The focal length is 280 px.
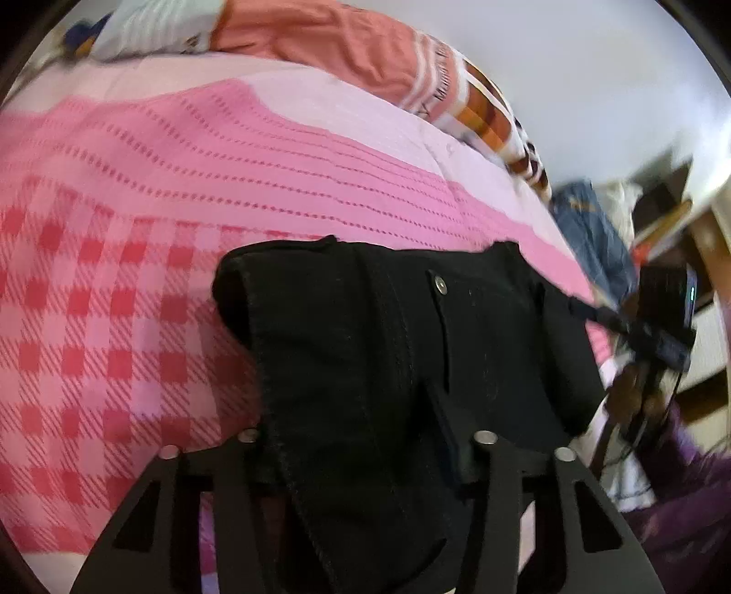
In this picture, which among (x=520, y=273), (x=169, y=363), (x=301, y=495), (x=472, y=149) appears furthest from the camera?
(x=472, y=149)

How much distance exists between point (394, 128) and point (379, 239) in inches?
8.07

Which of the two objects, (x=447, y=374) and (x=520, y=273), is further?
(x=520, y=273)

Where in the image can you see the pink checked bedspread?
[114, 297]

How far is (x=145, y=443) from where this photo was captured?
0.248ft

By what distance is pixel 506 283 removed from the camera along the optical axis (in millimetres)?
229

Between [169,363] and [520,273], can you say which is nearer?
[169,363]

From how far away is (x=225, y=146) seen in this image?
0.15m

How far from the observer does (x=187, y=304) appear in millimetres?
108

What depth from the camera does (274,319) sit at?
0.08 m

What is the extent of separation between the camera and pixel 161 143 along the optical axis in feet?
0.36

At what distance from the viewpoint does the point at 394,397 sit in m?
0.10

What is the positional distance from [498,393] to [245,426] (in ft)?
0.49

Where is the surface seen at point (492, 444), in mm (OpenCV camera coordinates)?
(37, 40, 70)

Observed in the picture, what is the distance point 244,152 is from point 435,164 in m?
0.24

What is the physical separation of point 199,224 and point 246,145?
3.07 inches

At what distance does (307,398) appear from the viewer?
0.272 feet

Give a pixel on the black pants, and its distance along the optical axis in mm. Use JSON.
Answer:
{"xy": [392, 338], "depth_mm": 110}

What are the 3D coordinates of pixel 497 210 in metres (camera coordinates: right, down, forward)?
(0.197, -0.149, 0.372)
